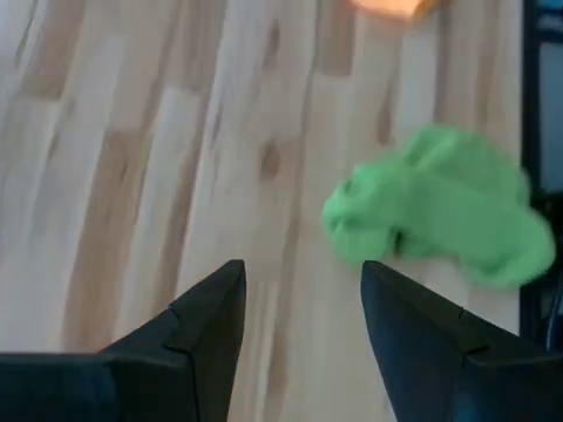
6 centimetres wide hole, the green towel at (x=441, y=223) pass or not
(yes/no) no
What is the length of the green towel at (x=441, y=223) at its widest or tallest, whichever is longer? about 19.7 centimetres
What's the depth of the green towel at (x=441, y=223) in this frame? about 31.8 centimetres
